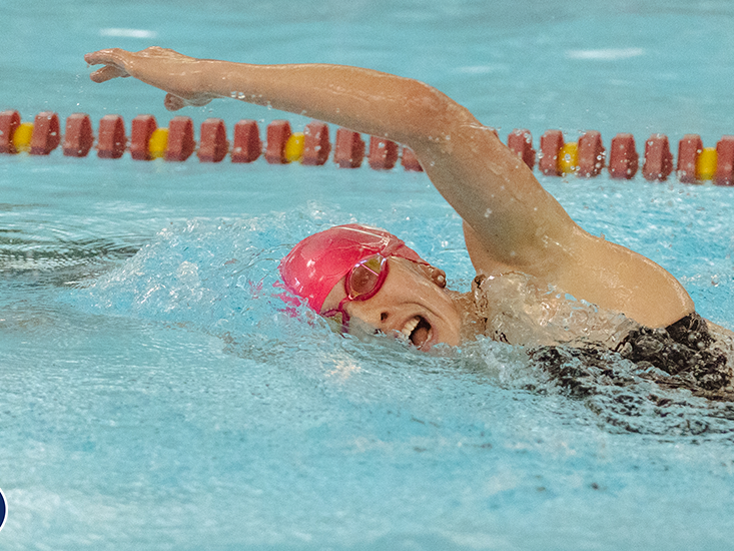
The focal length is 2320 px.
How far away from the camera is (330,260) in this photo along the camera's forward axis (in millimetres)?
4637

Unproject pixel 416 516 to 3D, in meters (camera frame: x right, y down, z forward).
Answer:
(0.09, 0.43, 4.12)

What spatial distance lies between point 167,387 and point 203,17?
811 cm

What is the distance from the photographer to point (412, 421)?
4.74 m

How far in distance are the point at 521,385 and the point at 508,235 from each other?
0.50 m

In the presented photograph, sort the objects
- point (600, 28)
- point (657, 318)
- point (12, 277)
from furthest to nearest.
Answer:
point (600, 28) → point (12, 277) → point (657, 318)

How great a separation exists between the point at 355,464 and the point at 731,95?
639cm

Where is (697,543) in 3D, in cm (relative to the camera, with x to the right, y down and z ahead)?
(56, 45, 389)

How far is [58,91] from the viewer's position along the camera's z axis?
35.5ft

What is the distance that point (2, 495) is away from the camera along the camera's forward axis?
13.8 ft

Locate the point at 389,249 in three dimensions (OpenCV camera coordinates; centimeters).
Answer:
(4, -5, 471)

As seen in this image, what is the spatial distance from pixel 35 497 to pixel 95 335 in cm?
158

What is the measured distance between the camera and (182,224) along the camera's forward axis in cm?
729

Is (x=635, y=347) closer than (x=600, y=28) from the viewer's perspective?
Yes

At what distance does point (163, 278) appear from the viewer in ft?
21.4

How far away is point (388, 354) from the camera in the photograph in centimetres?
495

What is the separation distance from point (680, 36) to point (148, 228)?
5011 mm

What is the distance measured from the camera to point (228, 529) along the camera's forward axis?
13.2 feet

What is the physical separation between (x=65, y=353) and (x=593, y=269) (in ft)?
4.99

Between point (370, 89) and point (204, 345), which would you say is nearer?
point (370, 89)

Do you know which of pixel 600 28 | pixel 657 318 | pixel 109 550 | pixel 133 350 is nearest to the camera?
pixel 109 550

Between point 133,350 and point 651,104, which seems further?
point 651,104

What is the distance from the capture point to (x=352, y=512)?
13.6ft
